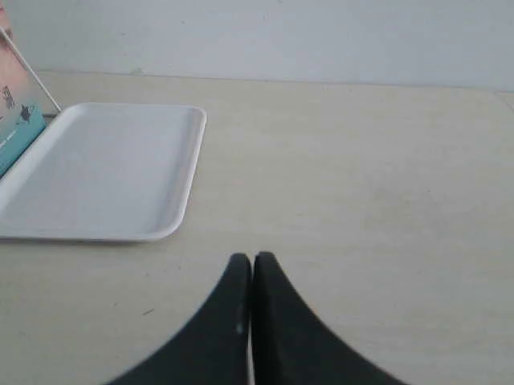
forward gap from the jaw tips along the gripper's axis to the tray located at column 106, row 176 (inches): 12.4
required lateral move for the tray: left
